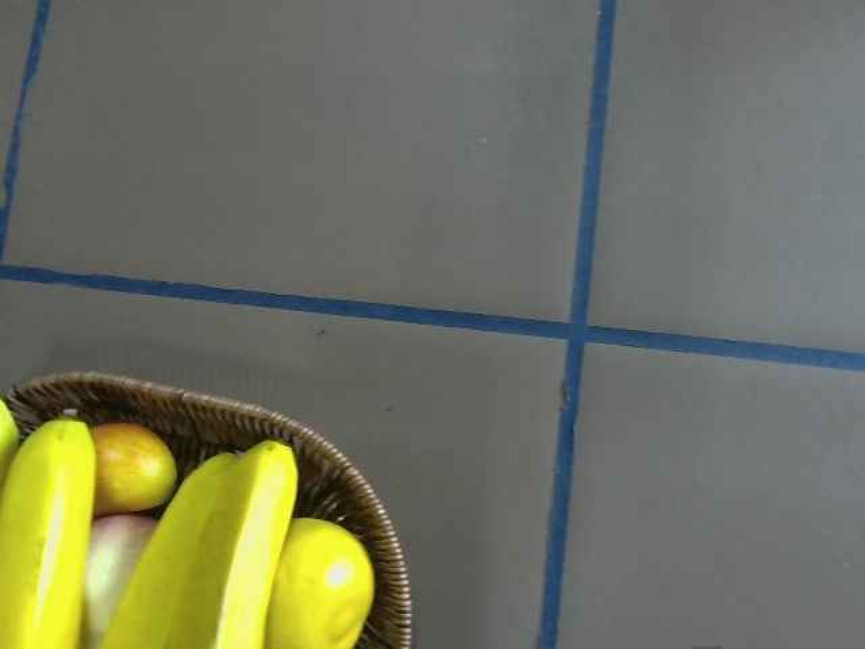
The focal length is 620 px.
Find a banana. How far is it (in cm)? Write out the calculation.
Location: (226, 598)
Endpoints: (200, 538), (277, 562)
Size in the image = sqrt((277 - 200)^2 + (562 - 538)^2) = 81 px
True size ≈ 4.1 cm
Depth = focal length * true size / size in the image = 620 * 4.1 / 81 = 31.4 cm
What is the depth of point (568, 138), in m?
0.392
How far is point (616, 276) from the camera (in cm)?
37.9
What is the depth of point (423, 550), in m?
0.379
